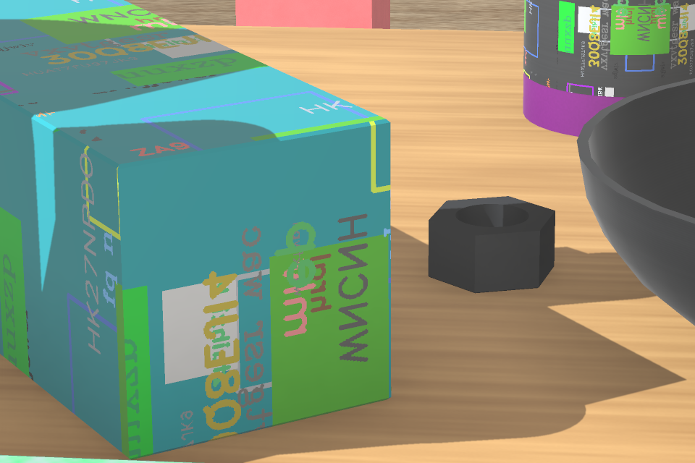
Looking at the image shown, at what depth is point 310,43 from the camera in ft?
3.077

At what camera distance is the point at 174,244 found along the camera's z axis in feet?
1.818

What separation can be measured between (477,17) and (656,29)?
12.717 ft

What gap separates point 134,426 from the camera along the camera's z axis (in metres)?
0.562

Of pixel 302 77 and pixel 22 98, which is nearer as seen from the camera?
pixel 22 98

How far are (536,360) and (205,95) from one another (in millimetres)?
110

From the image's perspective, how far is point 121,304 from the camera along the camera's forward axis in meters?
0.552

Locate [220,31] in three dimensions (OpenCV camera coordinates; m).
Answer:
(-0.050, -0.079, 0.958)

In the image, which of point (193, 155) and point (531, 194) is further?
point (531, 194)

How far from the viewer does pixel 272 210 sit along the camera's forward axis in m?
0.565

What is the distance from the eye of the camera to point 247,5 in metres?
2.627

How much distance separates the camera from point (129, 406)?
56.0 cm

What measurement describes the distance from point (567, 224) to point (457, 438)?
0.538ft

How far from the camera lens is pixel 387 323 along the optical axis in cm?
59.1

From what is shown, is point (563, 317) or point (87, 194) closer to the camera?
point (87, 194)

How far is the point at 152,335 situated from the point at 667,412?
0.128 meters

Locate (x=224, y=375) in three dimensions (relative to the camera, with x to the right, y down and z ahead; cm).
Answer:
(-2.9, 3.4, 57.1)
